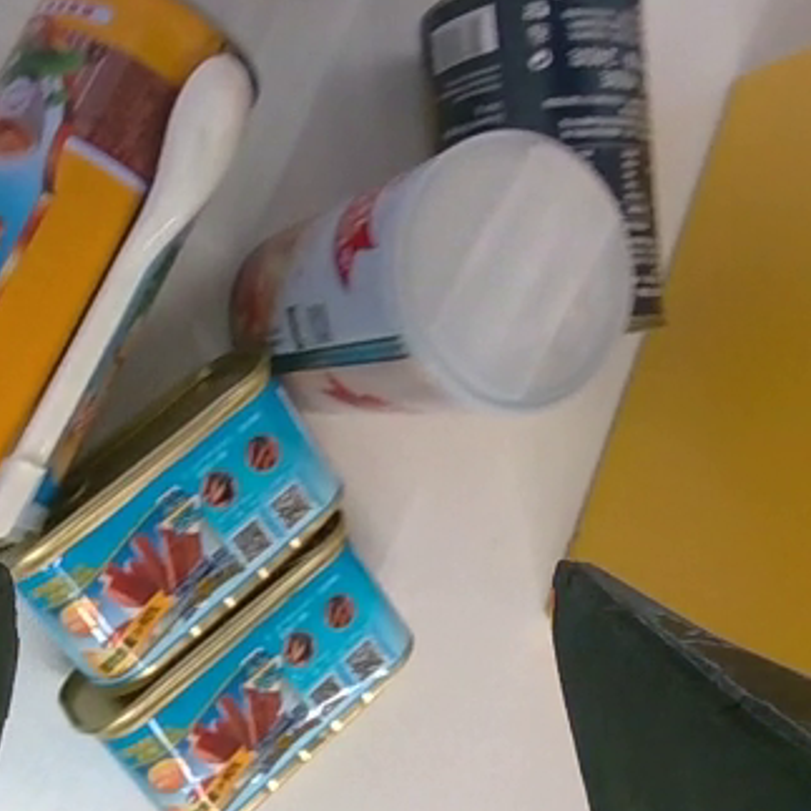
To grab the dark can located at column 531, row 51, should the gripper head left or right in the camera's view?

right

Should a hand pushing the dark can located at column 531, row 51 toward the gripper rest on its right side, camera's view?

yes

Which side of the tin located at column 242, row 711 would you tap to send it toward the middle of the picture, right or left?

left

